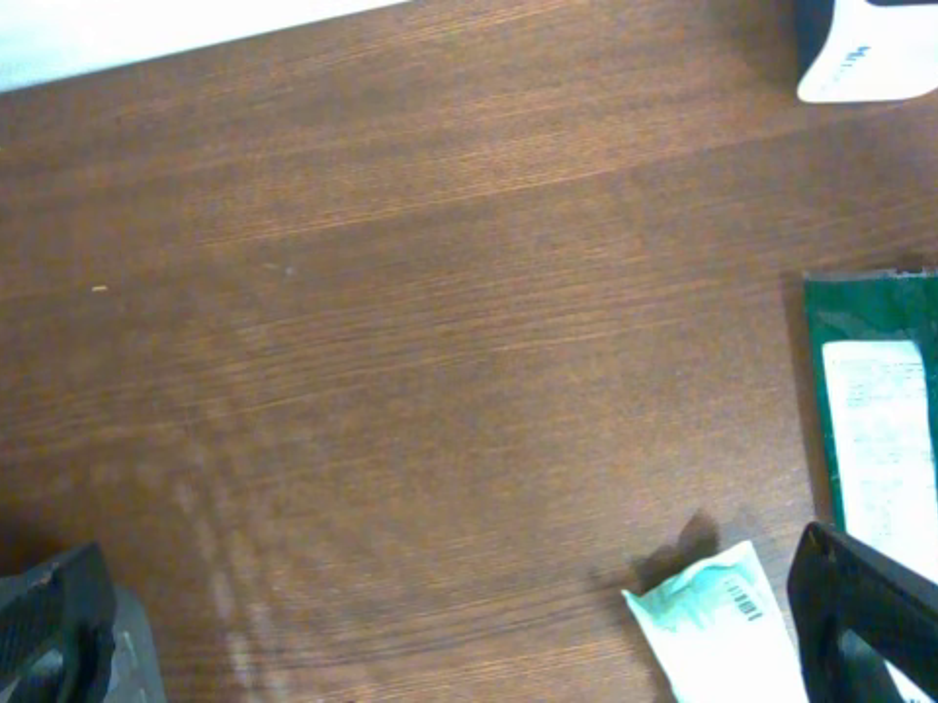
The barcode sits 31.5cm from the gripper's fingertips.
